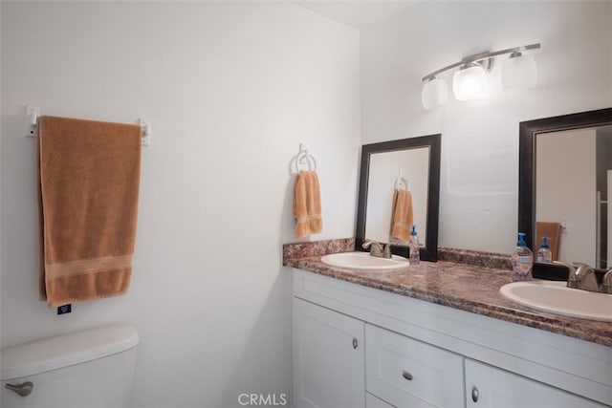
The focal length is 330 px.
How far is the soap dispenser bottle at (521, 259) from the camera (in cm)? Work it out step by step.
Endpoints: (522, 232), (522, 280)
True size ≈ 20.0 cm
Apparent size = 280 - 232 = 48 px
Depth = focal length · true size / apparent size = 330 · 20.0 / 48 = 137.5 cm
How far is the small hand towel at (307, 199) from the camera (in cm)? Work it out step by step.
Endpoints: (305, 170), (308, 236)
True size ≈ 38.1 cm
Apparent size = √((308 - 305)² + (236 - 170)²) = 66 px
Depth = focal length · true size / apparent size = 330 · 38.1 / 66 = 190.5 cm
